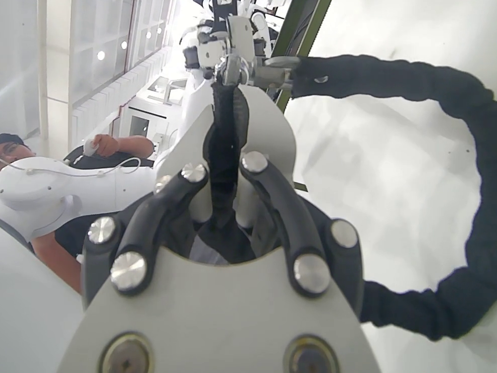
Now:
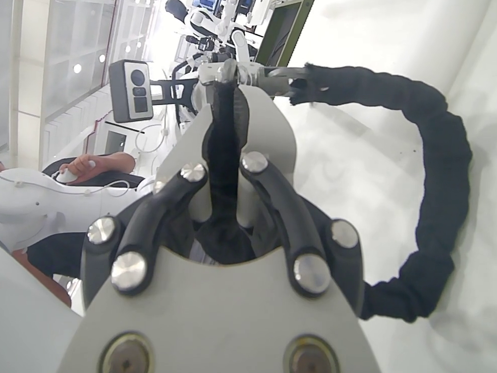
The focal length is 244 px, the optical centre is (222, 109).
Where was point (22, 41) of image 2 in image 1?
[48, 30]
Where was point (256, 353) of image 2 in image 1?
on the gripper
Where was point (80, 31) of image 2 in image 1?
[102, 19]
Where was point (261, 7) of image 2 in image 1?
out of view
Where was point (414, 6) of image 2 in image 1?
out of view
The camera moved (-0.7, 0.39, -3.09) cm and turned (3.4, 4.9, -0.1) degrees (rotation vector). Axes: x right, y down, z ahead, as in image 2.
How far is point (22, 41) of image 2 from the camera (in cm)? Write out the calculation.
Match in image 1: (48, 30)
Lens distortion: too large to triangulate
Depth by eye: about 341.5 cm
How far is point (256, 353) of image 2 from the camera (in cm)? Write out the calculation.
Match in image 1: it moves with the camera, so can't triangulate
Depth by eye: about 4.5 cm
